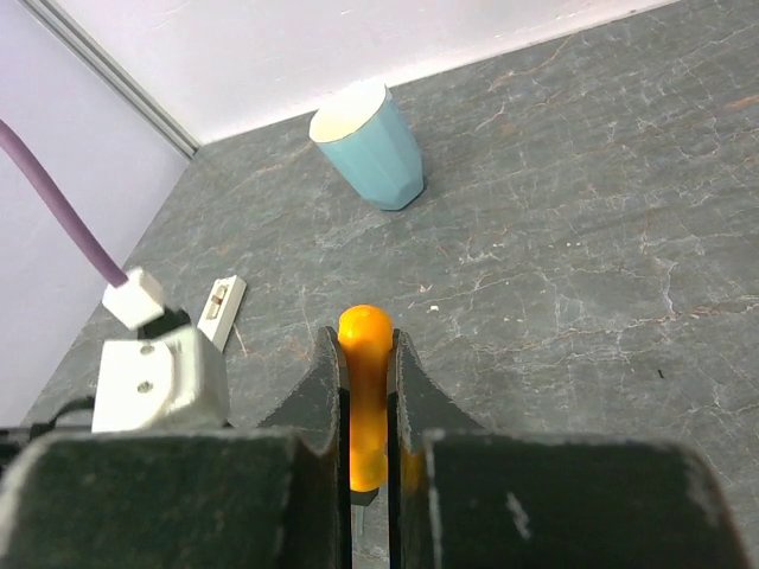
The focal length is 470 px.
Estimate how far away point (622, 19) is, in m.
0.48
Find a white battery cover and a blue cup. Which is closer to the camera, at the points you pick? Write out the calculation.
White battery cover: pixel (223, 311), depth: about 51.2 cm
Blue cup: pixel (369, 145), depth: about 40.7 cm
Depths: 40.7 < 51.2
Answer: blue cup
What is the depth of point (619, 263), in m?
0.33
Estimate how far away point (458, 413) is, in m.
0.09
